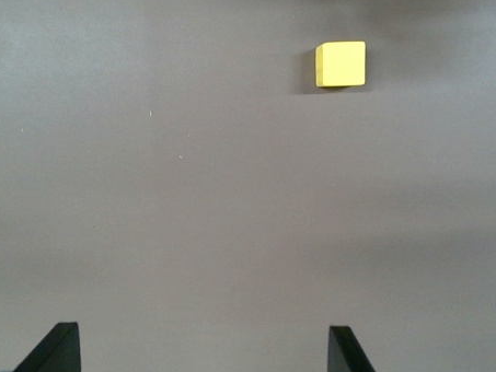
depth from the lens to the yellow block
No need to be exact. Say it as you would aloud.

forty-nine centimetres

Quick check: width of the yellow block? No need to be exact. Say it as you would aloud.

six centimetres

